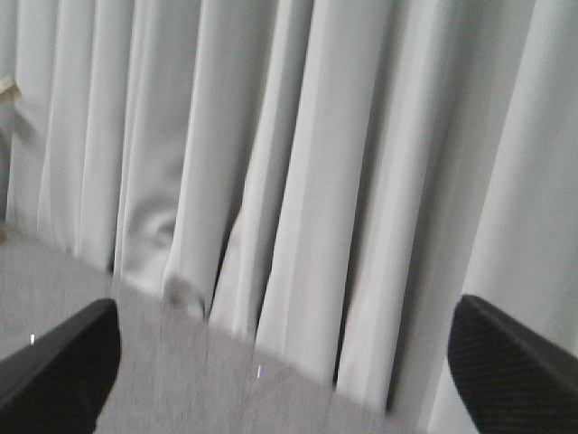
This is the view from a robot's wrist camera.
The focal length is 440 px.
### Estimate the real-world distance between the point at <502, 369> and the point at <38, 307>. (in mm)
638 millimetres

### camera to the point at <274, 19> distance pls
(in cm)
57.9 centimetres

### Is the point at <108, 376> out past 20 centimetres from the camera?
no

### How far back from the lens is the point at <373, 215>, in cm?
51.6 centimetres

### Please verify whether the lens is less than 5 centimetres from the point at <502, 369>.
no

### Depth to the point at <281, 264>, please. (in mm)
560 millimetres

